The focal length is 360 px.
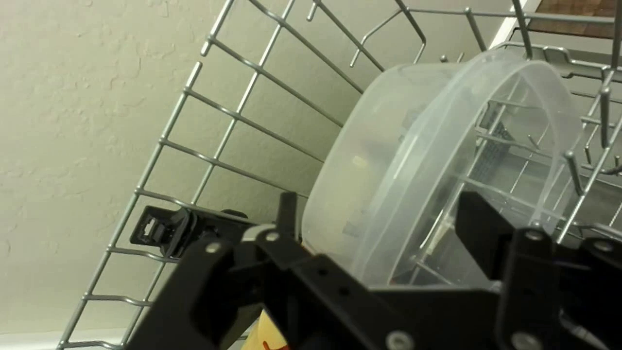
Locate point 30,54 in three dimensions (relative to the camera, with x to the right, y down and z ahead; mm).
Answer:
(-234, -100, 295)

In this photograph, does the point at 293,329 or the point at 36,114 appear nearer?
the point at 293,329

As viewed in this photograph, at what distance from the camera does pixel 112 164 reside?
0.366 m

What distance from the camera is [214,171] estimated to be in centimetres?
44.2

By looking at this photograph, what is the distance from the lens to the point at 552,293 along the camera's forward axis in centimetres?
8.7

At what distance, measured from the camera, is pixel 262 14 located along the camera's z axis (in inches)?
15.81

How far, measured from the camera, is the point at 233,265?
11.4cm

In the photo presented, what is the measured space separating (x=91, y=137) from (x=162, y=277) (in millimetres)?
186

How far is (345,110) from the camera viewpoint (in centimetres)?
51.6

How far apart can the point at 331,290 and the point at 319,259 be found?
1.4cm

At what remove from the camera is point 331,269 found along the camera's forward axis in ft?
0.314

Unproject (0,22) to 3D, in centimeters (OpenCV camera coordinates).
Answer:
(-24.4, -12.0, 27.8)

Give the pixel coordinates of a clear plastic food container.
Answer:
(423, 166)

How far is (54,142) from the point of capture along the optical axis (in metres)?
0.327

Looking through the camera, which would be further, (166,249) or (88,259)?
(88,259)

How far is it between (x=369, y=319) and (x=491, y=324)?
33 millimetres

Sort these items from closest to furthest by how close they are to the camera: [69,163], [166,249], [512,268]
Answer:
[512,268]
[166,249]
[69,163]

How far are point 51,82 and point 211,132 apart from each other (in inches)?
6.17
